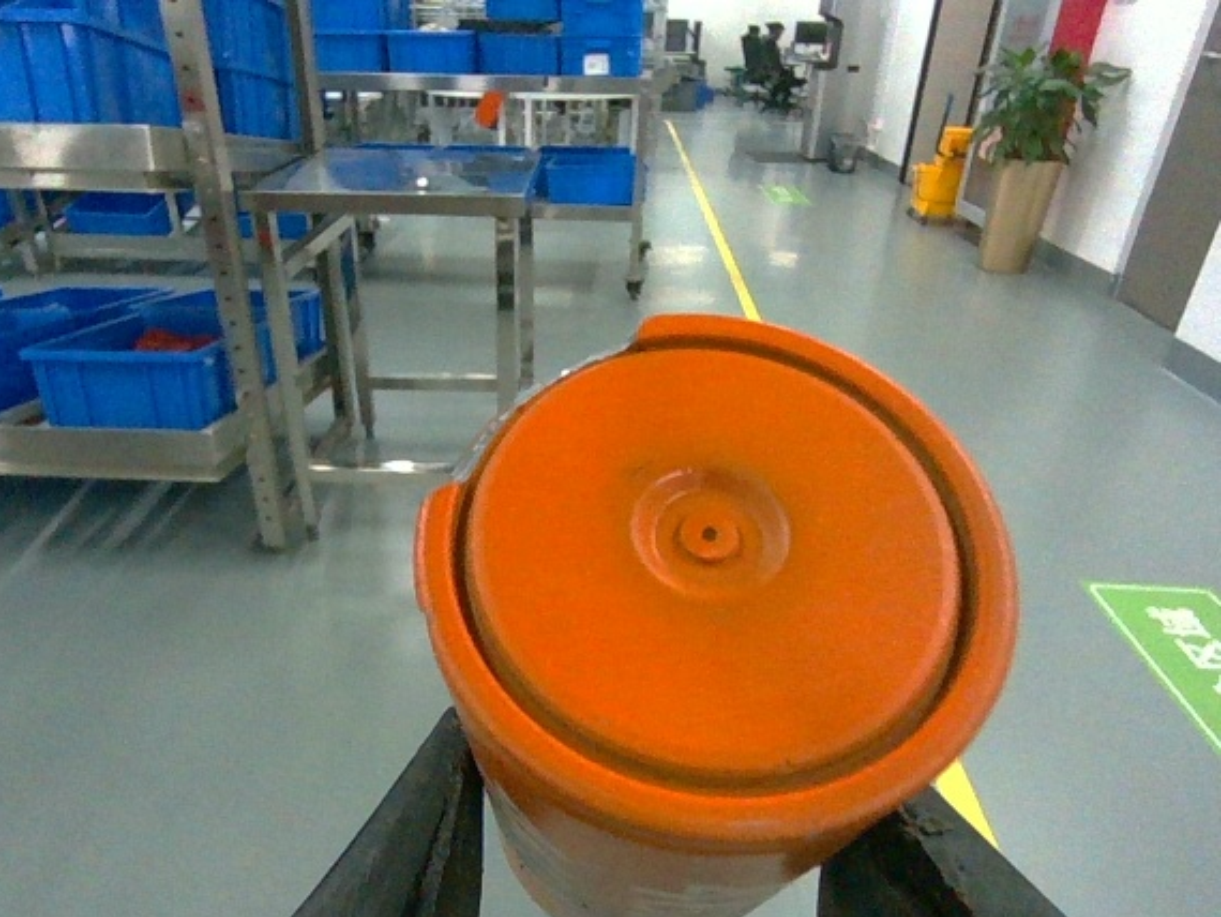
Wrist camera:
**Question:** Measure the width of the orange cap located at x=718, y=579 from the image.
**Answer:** 43 mm.

